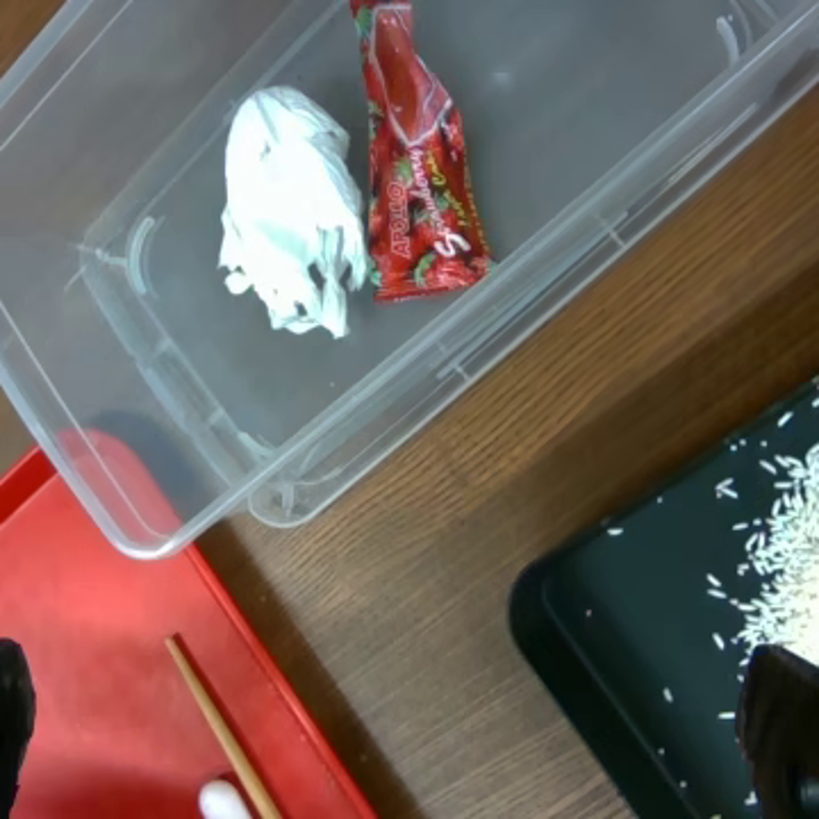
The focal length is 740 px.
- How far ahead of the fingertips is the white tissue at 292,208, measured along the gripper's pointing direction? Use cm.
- About 25.4 cm
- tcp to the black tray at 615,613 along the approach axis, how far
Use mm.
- About 171 mm
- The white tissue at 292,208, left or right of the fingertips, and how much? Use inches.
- 1.6 in to the left
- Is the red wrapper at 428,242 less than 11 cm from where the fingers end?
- Nope
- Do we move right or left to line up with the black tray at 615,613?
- Right
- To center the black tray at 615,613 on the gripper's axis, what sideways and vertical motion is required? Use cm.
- 9.5 cm to the right, 13.3 cm down
